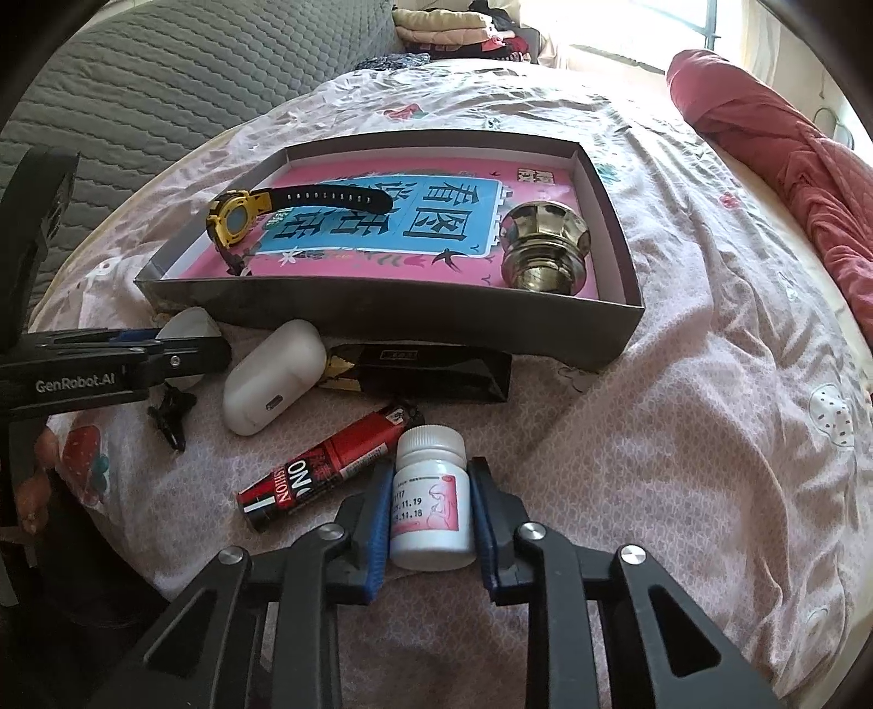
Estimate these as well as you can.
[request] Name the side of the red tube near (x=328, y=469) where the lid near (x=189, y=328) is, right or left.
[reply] left
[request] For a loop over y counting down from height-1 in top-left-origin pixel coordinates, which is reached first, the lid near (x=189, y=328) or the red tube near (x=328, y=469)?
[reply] the red tube
